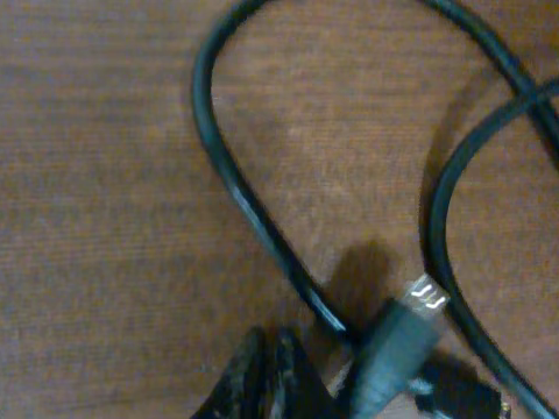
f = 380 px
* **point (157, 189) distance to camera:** 10.4 cm
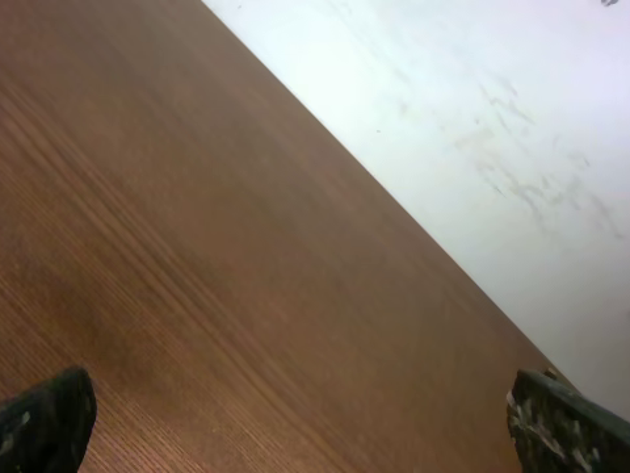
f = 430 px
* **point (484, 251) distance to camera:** 62.6 cm
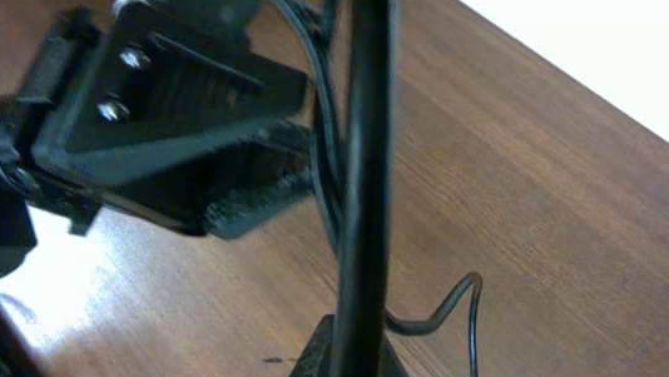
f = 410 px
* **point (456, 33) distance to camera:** 56.7 cm
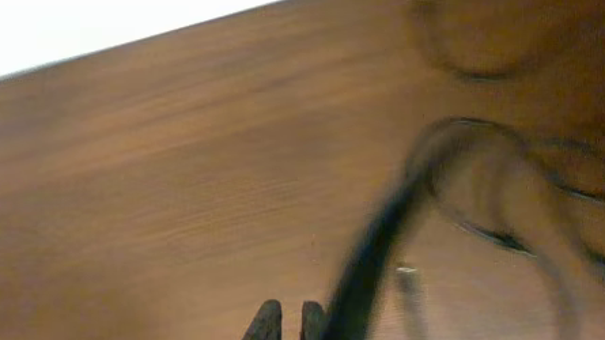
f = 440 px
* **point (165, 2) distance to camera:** 49.1 cm
